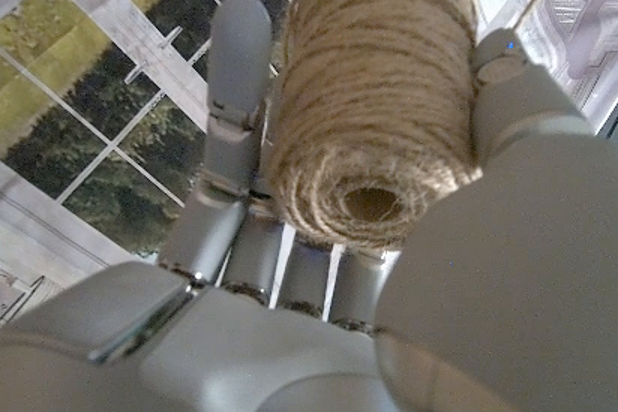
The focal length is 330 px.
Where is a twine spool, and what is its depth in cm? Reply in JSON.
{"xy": [372, 156], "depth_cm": 7.9}
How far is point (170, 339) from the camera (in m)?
0.065
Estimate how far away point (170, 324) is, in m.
0.069
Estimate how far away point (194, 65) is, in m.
0.384
